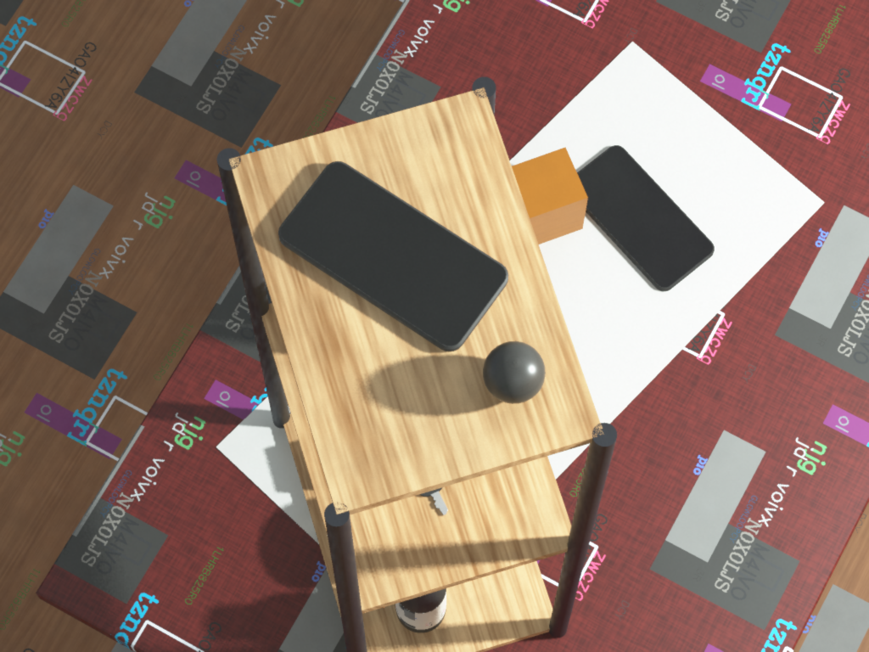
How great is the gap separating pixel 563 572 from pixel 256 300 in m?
0.345

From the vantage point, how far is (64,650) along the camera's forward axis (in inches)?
117.71

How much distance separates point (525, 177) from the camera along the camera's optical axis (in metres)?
2.255

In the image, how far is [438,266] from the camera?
1630mm

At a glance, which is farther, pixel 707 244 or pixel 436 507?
pixel 707 244

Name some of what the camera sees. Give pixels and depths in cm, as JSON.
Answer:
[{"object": "phone", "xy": [394, 255], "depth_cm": 163.2}]

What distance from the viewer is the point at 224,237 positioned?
3181 mm

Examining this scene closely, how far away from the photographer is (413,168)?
166.4 cm

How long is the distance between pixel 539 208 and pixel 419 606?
0.415 meters

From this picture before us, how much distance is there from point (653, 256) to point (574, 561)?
1.605ft

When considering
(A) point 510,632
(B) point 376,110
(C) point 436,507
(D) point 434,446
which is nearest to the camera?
(D) point 434,446

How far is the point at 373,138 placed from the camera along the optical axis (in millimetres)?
1671

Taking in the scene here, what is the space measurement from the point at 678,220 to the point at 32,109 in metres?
1.240

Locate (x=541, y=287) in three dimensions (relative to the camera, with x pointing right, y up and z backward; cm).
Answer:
(7.5, 2.7, -163.3)

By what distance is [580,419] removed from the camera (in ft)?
5.252

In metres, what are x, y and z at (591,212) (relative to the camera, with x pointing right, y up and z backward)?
(0.156, 0.113, -2.322)

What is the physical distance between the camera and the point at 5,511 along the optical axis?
305.1 cm
